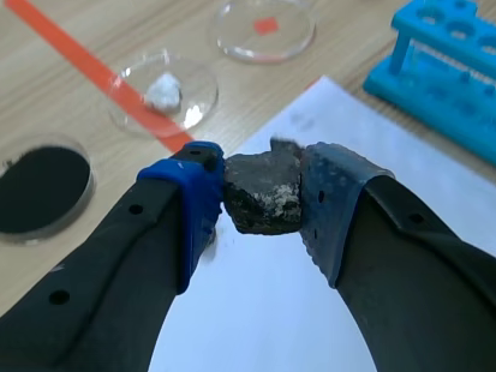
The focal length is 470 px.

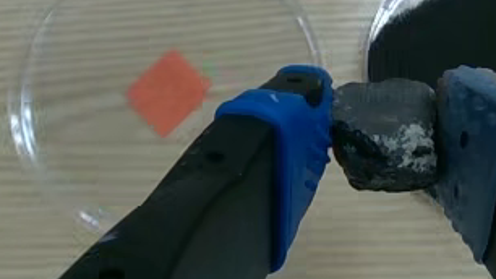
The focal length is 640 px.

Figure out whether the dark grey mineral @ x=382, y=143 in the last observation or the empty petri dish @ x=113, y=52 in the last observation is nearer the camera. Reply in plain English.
I'd say the dark grey mineral.
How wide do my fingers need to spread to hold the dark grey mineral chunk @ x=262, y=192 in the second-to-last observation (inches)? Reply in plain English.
Roughly 0.9 inches.
